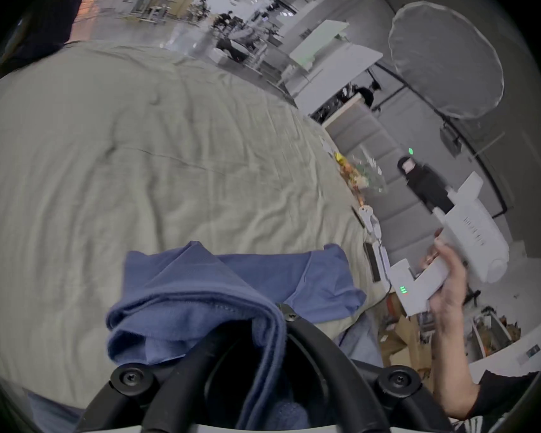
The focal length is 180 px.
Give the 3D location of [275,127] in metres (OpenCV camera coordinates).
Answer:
(0.020, -0.333, 0.630)

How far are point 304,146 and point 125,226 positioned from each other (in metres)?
0.704

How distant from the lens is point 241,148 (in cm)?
42.6

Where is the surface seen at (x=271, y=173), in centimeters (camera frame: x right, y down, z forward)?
(0.3, -11.1, 45.6)

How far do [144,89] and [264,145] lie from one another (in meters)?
0.377

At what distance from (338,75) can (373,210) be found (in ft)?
8.740

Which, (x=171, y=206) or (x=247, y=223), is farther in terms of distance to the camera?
(x=247, y=223)

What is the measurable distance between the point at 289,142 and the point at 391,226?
0.624 metres

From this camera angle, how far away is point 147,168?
9.41 inches

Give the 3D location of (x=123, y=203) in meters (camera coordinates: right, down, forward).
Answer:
(-0.200, -0.021, 0.192)

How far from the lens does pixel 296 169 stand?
0.558 m

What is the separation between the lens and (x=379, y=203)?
831mm

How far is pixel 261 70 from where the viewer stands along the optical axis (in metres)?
3.374

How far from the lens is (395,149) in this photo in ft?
2.565

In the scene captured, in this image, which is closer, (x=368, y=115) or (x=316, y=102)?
(x=368, y=115)

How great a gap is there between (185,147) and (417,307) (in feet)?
1.541

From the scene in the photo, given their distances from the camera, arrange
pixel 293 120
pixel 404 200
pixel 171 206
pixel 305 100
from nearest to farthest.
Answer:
pixel 171 206 → pixel 404 200 → pixel 293 120 → pixel 305 100

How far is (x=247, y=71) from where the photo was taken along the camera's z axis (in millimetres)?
2749

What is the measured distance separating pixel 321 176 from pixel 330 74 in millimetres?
2959

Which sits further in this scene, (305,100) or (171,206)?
(305,100)

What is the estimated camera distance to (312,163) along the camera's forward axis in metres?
0.675

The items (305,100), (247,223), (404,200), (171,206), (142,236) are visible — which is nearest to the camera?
(142,236)

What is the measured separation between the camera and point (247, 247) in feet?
0.980
